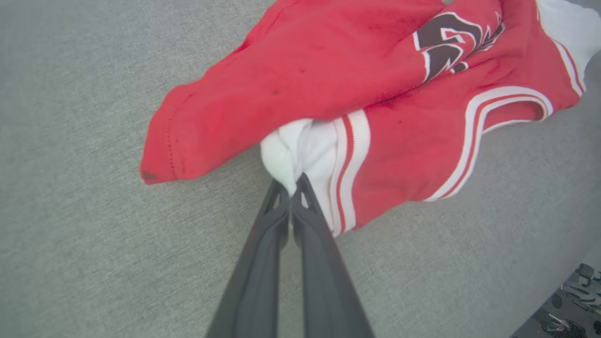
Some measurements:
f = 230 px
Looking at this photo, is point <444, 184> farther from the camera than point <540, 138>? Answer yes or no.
No.

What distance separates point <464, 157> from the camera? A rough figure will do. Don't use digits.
Fifteen centimetres.

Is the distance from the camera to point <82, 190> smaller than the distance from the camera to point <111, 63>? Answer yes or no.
Yes.

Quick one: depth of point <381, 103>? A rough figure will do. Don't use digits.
Fourteen centimetres.

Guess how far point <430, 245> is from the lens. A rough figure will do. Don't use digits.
Eighteen centimetres.

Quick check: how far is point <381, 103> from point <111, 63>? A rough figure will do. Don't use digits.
Twenty-two centimetres.

